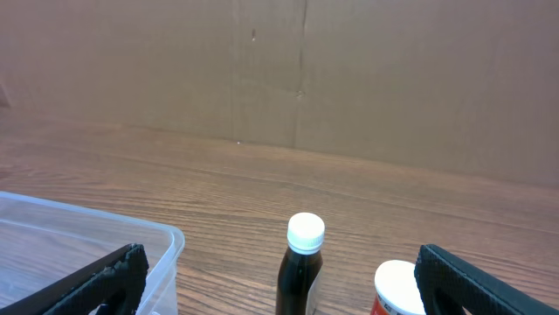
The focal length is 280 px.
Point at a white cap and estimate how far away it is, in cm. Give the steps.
Location: (306, 227)
Edges: (306, 213), (306, 254)
Apparent size = 254 − 213 = 41 px
Real size ≈ 2.6 cm
Distance = focal length × real size ÷ apparent size = 280 × 2.6 ÷ 41 = 17.8 cm
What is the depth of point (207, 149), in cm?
62.5
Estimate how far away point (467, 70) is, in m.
0.509
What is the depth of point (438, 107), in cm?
54.5
